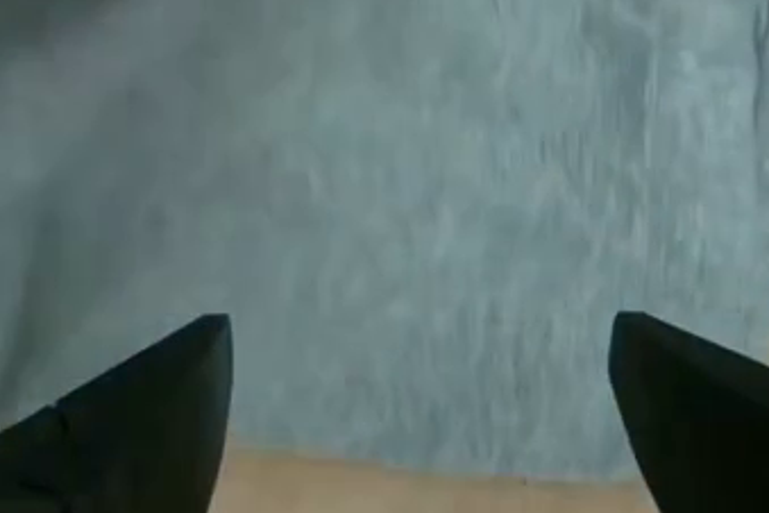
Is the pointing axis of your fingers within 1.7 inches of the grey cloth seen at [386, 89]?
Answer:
yes
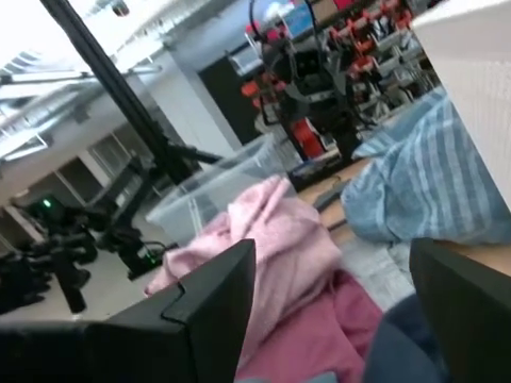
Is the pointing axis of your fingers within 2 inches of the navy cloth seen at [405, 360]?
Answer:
no
